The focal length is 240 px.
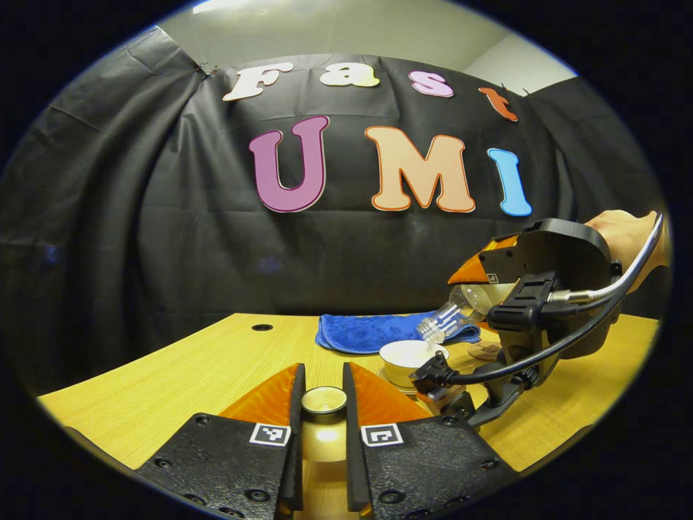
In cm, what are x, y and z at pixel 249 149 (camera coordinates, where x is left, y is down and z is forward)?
(29.9, -39.8, 61.5)

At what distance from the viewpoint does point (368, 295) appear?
2.223 ft

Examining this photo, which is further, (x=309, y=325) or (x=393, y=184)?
(x=393, y=184)

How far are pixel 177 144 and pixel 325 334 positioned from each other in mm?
742

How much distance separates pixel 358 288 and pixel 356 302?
0.052 meters

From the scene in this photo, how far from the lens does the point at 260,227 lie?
2.116 ft

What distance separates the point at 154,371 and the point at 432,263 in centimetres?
71.2

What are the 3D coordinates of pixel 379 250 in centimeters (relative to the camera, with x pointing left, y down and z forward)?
(-9.3, -2.9, 65.5)

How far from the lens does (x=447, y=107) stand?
633 mm

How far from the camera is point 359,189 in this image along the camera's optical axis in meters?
0.633

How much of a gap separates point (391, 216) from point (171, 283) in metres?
0.661

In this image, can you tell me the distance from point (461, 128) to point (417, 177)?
1.104 feet

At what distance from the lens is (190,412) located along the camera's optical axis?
14.4cm

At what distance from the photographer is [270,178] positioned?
24.32 inches

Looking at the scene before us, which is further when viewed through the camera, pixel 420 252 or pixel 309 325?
pixel 420 252

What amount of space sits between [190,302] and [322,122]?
0.674 m

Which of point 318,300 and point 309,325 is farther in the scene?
point 318,300

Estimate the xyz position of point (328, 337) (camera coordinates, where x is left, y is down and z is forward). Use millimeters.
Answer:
(33, 163, 412)

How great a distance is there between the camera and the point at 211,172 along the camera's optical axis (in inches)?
23.32

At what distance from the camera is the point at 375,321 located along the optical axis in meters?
0.498

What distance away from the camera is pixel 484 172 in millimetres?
642
